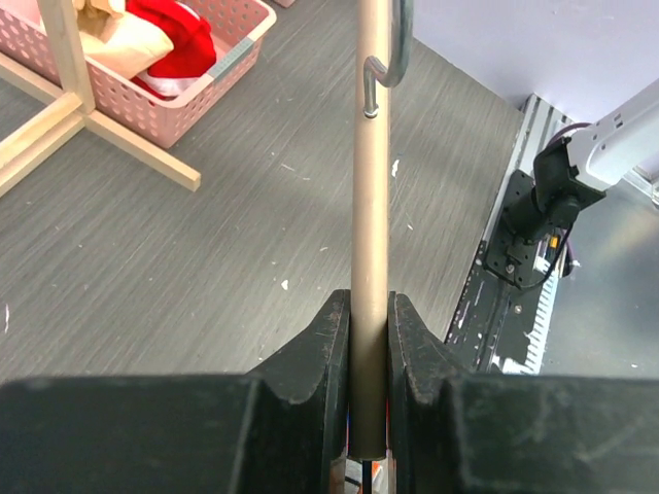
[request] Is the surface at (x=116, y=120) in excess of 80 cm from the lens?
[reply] No.
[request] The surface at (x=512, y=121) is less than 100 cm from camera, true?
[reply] Yes.
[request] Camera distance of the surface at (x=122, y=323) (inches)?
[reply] About 16.6 in.
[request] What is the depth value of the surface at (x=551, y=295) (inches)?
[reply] About 23.1 in.
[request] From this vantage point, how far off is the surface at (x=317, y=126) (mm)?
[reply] About 596 mm.
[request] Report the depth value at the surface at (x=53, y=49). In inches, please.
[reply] About 16.3 in.
